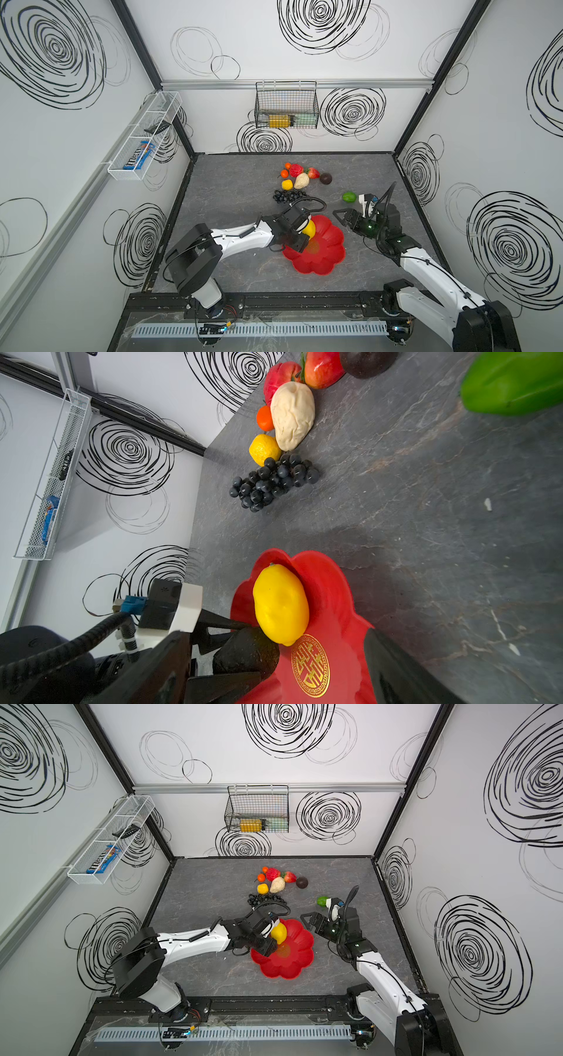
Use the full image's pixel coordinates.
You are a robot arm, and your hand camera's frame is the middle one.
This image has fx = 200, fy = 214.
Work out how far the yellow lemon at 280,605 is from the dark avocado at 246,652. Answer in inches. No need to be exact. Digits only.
3

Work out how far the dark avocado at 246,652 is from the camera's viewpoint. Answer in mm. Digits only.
224

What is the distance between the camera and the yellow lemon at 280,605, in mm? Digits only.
206

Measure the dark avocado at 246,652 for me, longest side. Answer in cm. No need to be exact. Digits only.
7

